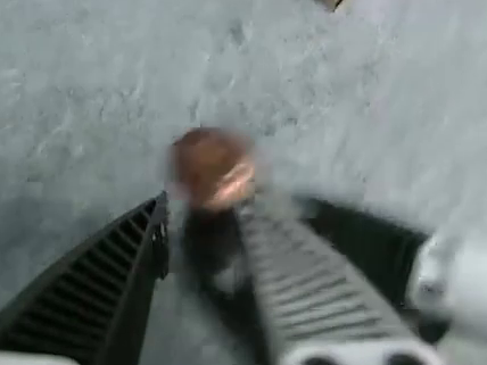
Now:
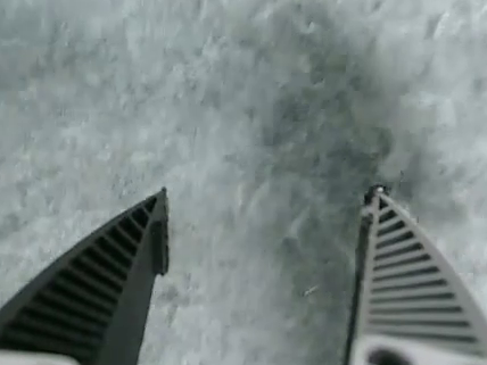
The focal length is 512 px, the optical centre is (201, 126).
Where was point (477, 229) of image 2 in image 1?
hidden
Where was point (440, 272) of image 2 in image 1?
on the gripper
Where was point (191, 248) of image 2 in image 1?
hidden
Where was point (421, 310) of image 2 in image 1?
on the gripper
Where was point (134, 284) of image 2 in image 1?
on the gripper
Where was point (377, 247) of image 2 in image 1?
on the gripper
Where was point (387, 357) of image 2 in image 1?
on the gripper
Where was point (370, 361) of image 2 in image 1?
on the gripper
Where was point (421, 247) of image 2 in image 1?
on the gripper
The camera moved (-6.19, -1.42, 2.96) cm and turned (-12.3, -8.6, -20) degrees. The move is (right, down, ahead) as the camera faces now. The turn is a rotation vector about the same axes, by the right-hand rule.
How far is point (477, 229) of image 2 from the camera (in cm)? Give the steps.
Match in image 1: hidden, so can't triangulate
Depth by eye: about 25.1 cm
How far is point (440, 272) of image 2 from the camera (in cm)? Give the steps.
Match in image 1: it moves with the camera, so can't triangulate
Depth by eye: about 9.3 cm
